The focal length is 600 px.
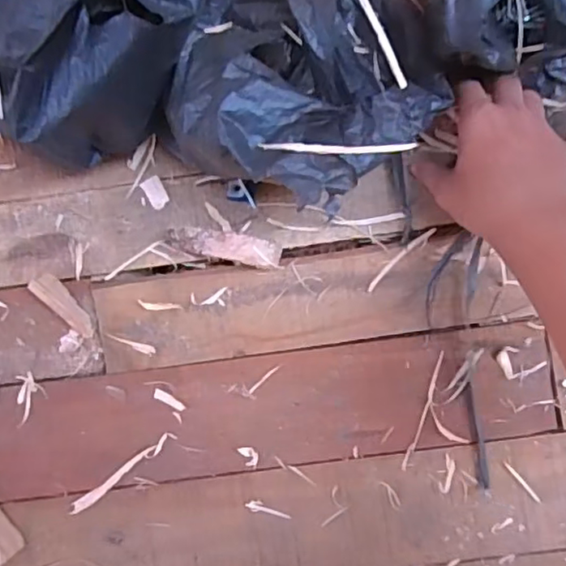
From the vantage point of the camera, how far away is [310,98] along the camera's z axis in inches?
14.45

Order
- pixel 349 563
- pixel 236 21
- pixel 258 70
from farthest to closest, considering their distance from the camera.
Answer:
pixel 349 563 > pixel 236 21 > pixel 258 70

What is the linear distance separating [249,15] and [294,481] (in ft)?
1.097

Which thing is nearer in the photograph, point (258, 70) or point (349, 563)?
point (258, 70)

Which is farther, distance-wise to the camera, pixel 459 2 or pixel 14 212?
pixel 14 212

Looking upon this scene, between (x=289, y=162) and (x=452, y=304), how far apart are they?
0.177 metres

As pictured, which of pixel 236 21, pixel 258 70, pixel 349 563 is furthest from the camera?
pixel 349 563

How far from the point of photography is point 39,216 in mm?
481

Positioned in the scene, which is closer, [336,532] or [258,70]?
[258,70]

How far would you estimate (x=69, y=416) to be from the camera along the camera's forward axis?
470 millimetres

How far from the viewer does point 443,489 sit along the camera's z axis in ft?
1.498

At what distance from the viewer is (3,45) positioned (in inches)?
16.46

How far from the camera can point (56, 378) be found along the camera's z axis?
0.481 metres

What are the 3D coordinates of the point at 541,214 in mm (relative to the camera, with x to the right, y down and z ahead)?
(146, -39, 341)

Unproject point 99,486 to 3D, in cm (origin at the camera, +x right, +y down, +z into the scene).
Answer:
(-14.2, 15.7, 46.5)

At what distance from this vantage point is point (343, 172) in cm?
38.9

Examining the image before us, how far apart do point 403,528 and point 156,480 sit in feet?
0.634

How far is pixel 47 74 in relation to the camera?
1.238ft

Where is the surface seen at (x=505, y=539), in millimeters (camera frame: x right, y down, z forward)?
(168, 194, 453)

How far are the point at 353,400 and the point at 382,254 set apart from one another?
116 mm

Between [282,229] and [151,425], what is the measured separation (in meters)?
0.184

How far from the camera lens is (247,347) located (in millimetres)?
467

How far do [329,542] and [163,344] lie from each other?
0.198 metres
